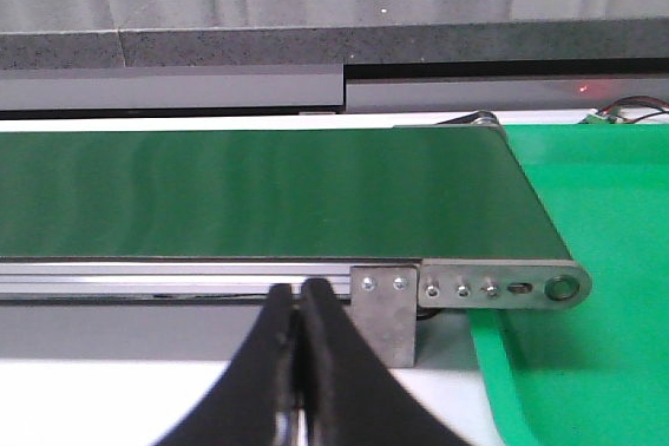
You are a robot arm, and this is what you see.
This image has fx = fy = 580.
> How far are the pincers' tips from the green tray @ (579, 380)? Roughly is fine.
Right now, the green tray @ (579, 380) is 25 centimeters from the gripper tips.
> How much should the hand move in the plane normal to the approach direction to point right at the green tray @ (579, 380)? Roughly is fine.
The sideways and vertical offset from the gripper's axis to the green tray @ (579, 380) is 14 centimeters right and 14 centimeters down.
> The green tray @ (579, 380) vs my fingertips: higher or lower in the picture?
In the picture, the green tray @ (579, 380) appears lower than the fingertips.
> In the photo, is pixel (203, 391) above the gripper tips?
No.
